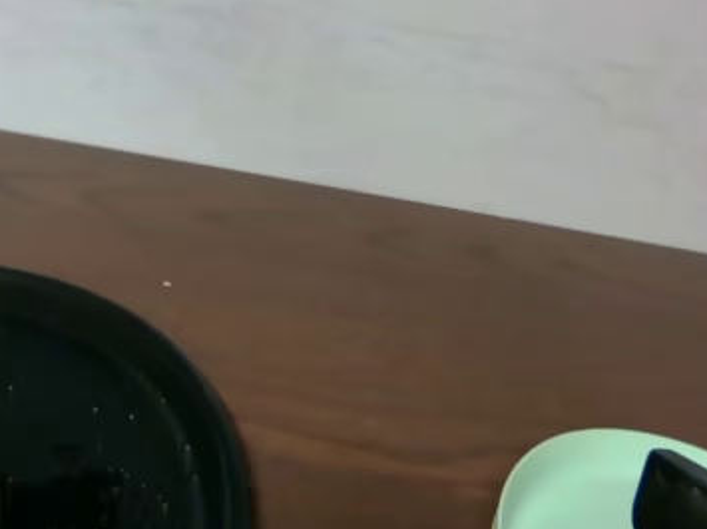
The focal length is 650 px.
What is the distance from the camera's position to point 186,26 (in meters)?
0.553

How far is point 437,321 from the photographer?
455 mm

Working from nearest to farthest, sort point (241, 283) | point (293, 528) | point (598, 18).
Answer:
point (293, 528)
point (241, 283)
point (598, 18)

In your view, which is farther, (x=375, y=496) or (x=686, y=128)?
(x=686, y=128)

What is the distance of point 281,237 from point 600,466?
292 millimetres

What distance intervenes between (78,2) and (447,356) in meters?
0.432

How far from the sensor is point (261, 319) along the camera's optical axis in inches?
16.51

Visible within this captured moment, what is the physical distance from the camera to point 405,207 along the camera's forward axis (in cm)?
61.6

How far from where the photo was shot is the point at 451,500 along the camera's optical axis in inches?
12.46

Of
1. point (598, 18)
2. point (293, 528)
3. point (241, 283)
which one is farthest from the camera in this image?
point (598, 18)

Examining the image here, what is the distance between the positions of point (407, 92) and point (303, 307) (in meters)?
0.244

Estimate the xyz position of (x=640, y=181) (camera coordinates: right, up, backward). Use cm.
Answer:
(26.2, 7.6, -61.2)

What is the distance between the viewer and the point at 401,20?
1.807 ft

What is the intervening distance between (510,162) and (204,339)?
0.351 metres

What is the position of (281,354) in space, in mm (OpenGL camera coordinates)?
(-44, -55, -392)

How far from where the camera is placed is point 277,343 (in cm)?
40.1

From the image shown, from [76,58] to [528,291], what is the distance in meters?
0.443

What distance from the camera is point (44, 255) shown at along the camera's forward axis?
439mm

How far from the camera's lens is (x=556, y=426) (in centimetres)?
38.0

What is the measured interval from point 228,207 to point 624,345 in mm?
329

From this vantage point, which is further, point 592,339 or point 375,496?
point 592,339

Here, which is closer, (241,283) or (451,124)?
(241,283)

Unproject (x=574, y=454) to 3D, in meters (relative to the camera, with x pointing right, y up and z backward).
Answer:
(0.106, -0.092, -0.319)
